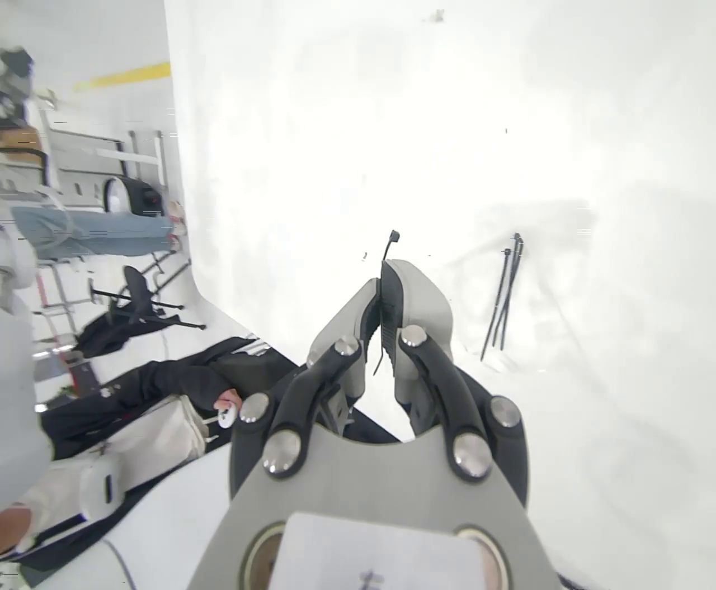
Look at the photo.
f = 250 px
The camera is separated from the point at x=552, y=338 by 7.4 inches.
Relative to the camera, the point at x=666, y=185 sits at a depth of 5.6 inches.
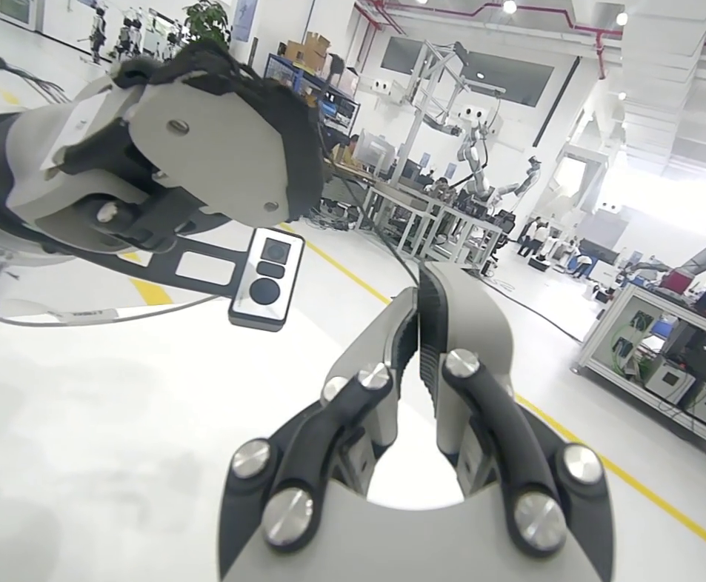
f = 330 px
The camera is separated from the point at x=321, y=446 by 2.7 inches.
Relative to the camera, the point at x=558, y=37 sits at a depth of 194.4 inches.
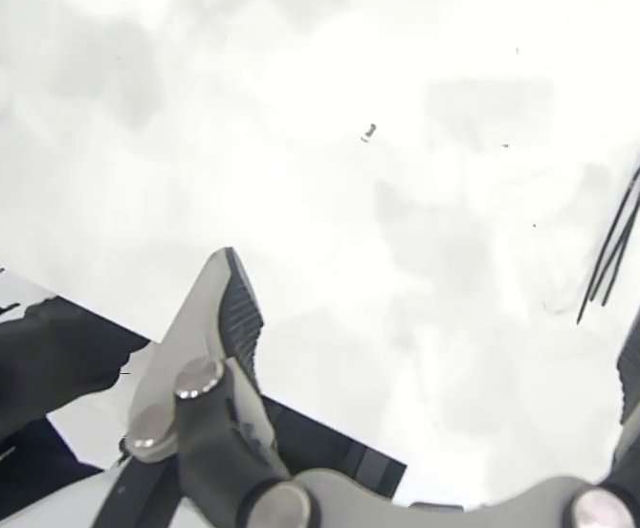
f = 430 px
The camera is separated from the tiny black scrap at x=368, y=135 by 9.3 inches.
Relative to the camera, the point at x=153, y=30 sits at a depth of 11.0 inches.
